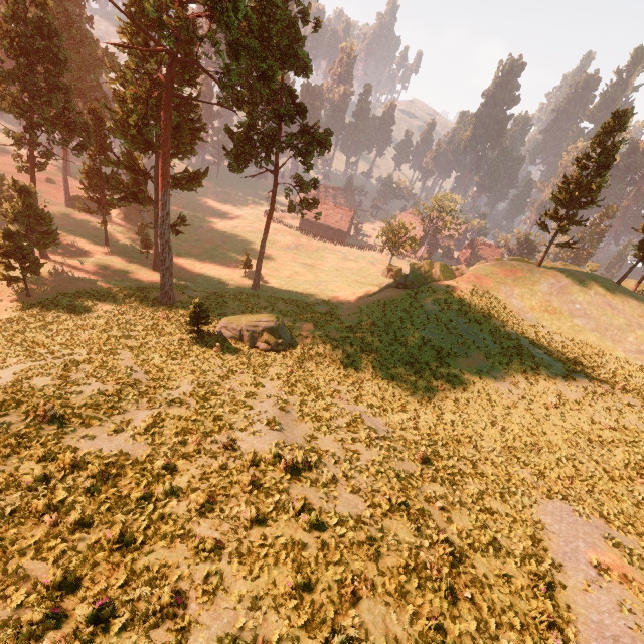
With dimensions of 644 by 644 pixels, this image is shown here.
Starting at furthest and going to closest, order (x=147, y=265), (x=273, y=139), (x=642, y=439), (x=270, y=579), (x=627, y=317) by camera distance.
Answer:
(x=147, y=265) > (x=627, y=317) > (x=273, y=139) > (x=642, y=439) > (x=270, y=579)

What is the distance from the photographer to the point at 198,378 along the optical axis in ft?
60.7

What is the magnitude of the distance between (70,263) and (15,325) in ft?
50.0

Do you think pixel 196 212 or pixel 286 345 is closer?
pixel 286 345

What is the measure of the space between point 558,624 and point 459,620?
11.0ft

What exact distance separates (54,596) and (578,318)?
4229 cm

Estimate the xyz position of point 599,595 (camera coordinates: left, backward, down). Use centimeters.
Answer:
(-847, -984, 835)

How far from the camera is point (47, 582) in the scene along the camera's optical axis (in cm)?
682

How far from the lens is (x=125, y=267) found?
39219mm

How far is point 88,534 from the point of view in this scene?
8172mm

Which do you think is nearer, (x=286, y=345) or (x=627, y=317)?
(x=286, y=345)

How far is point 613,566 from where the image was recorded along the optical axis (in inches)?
428

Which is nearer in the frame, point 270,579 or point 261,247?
point 270,579

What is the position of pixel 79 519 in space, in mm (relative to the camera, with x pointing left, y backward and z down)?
(6365, -8469, 5200)

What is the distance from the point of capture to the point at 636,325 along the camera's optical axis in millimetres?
32531

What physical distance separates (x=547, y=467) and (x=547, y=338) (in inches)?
728

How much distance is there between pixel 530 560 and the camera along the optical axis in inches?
424

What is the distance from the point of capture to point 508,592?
9.34 meters

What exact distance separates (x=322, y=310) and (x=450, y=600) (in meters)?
29.3

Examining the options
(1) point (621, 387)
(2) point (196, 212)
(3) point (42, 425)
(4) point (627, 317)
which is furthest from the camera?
(2) point (196, 212)

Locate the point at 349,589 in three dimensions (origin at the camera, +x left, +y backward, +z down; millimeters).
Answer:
(-665, -7734, 6417)

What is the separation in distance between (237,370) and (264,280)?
87.1 feet

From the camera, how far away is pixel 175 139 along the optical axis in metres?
32.9
